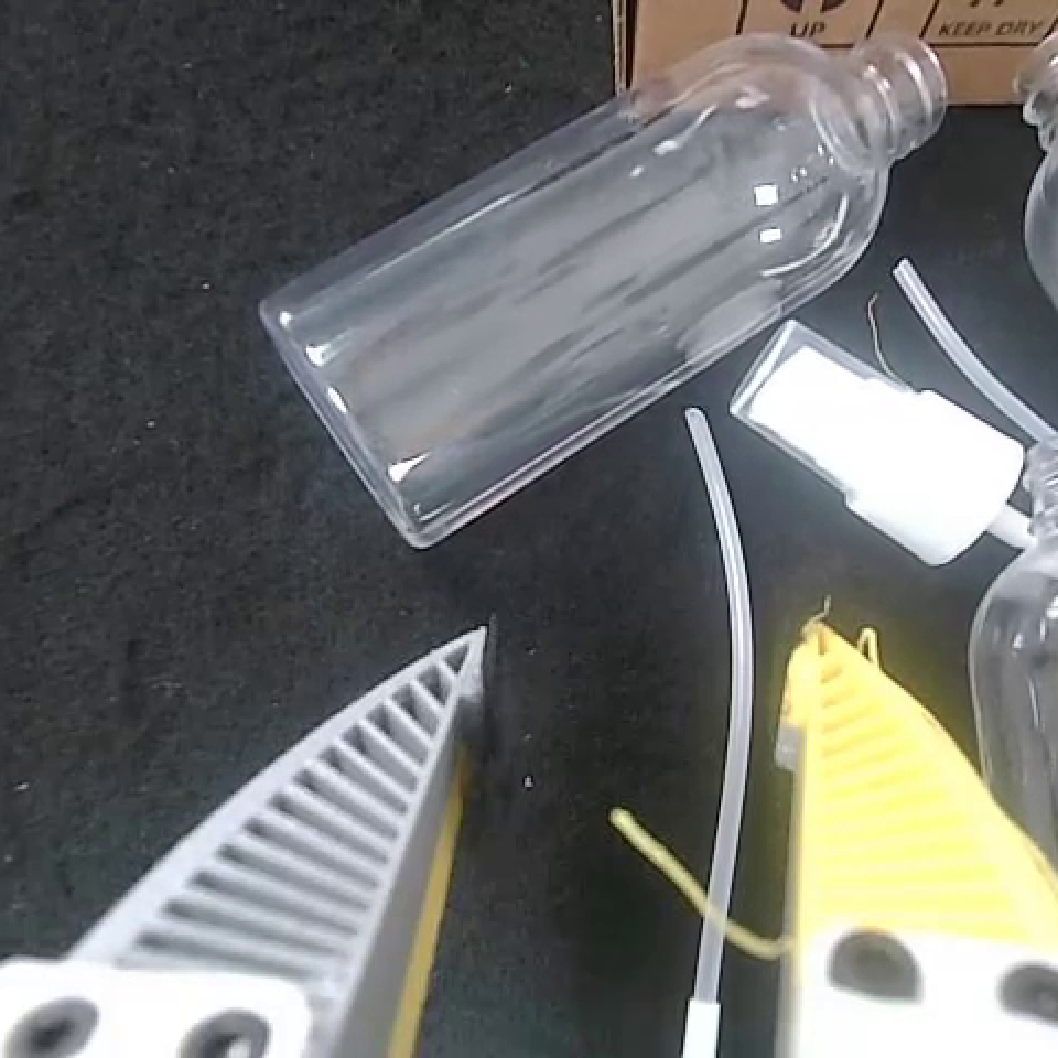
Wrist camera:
Q: 0.02 m of clearance, enough for the bottle @ [497, 329]? Reply YES or NO.
A: NO
Q: how far away is the thin tube @ [737, 583] from the bottle @ [497, 329]
A: Best guess: 0.059 m.
Q: Which is further into the scene, the cardboard box or the bottle @ [497, 329]?
A: The cardboard box is deeper.
Q: Give me the depth of the thin tube @ [737, 583].
A: About 0.166 m from the camera.
